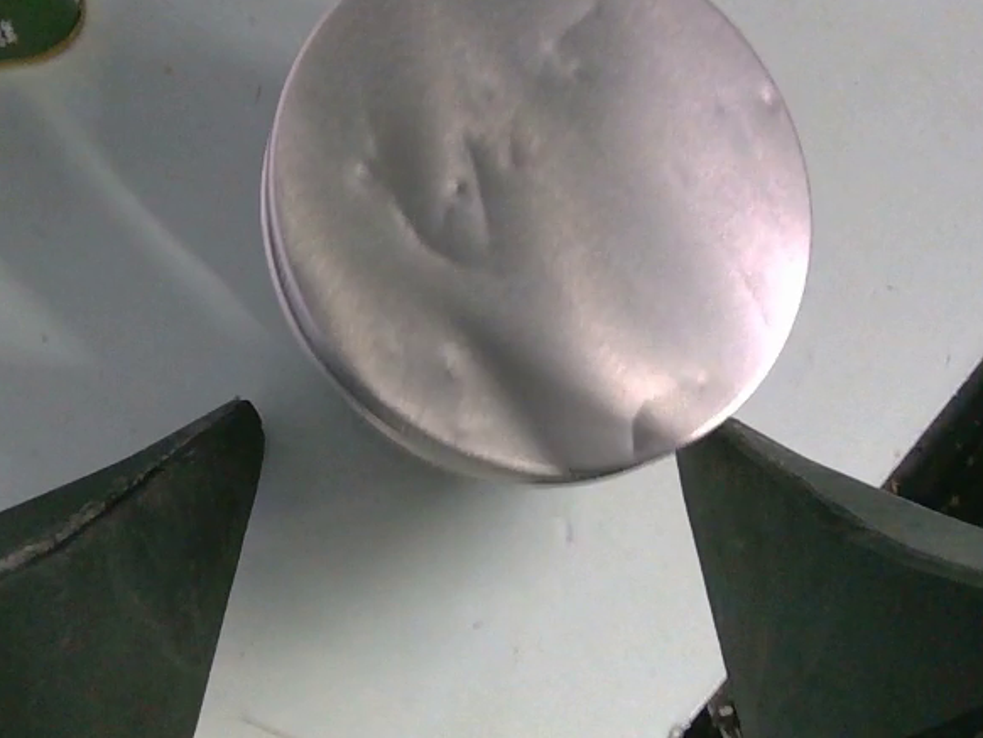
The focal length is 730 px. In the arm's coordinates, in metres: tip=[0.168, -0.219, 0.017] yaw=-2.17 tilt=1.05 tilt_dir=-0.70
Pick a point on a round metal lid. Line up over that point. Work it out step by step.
Round metal lid: at (539, 201)
Spot straight below the gripper: (461, 420)
Gap right in the picture ≈ 0.002 m
Gap up in the picture ≈ 0.028 m
Picture right, in the arm's axes = (cos(yaw), sin(yaw)) = (cos(-2.17), sin(-2.17)) = (-0.564, -0.826)
Picture up, in the arm's axes = (-sin(yaw), cos(yaw)) = (0.826, -0.564)
Move = gap right * picture right + gap up * picture up = 0.002 * (-0.564, -0.826) + 0.028 * (0.826, -0.564) = (0.022, -0.017) m
Goal = tip + move = (0.168, -0.219) + (0.022, -0.017) = (0.190, -0.236) m
Length of the move = sqrt(0.022^2 + (-0.017)^2) = 0.028 m
Already lined up (within 0.02 m)? 0.028 >= 0.02, so no
